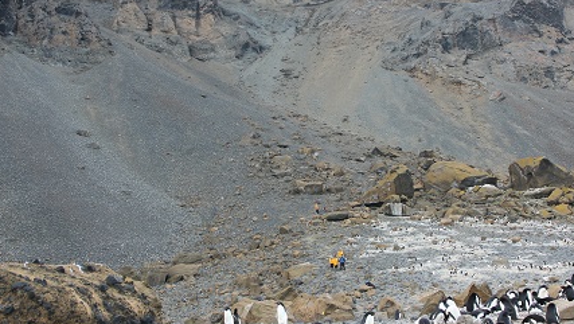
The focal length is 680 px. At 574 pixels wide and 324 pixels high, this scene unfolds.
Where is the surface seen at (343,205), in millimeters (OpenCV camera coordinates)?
(2453, 1858, 29253)

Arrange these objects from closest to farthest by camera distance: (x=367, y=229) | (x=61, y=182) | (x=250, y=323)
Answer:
(x=250, y=323), (x=367, y=229), (x=61, y=182)

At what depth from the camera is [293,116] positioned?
4537 centimetres

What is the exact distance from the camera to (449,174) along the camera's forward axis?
31432 mm

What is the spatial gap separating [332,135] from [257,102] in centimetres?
932

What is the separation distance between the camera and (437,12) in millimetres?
60564

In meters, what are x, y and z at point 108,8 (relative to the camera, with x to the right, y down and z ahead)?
(-14.83, -12.78, 57.40)

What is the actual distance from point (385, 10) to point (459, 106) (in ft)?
66.1

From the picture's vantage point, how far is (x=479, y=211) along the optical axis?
27.1 metres

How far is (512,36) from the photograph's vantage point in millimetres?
56276

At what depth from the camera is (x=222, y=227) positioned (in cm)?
2886

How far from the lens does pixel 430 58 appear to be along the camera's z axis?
53.5m

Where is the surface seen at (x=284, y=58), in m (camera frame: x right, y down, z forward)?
(-0.21, -9.10, 59.50)

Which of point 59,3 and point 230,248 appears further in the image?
point 59,3

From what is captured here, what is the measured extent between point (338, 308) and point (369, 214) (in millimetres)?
13246

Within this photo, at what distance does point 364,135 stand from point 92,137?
16.7 metres

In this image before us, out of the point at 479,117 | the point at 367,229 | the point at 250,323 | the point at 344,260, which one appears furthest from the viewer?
the point at 479,117

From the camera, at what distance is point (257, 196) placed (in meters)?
31.8

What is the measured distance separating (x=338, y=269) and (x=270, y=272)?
7.62 ft

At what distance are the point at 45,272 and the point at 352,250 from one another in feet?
46.2

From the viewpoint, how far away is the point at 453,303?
12.9 meters

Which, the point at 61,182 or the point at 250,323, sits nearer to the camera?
the point at 250,323

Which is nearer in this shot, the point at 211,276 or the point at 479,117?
the point at 211,276
